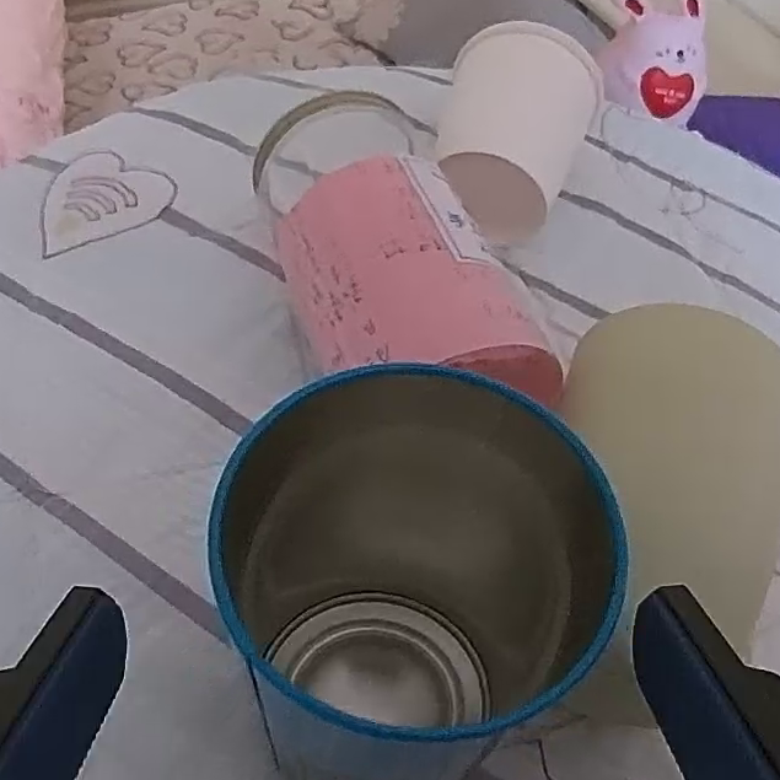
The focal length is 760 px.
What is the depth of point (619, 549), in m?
0.109
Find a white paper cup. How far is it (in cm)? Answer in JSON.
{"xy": [523, 102], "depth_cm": 29.0}
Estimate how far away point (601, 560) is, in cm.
11.3
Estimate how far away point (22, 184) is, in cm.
30.1
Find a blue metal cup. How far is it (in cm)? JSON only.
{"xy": [414, 539], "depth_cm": 15.0}
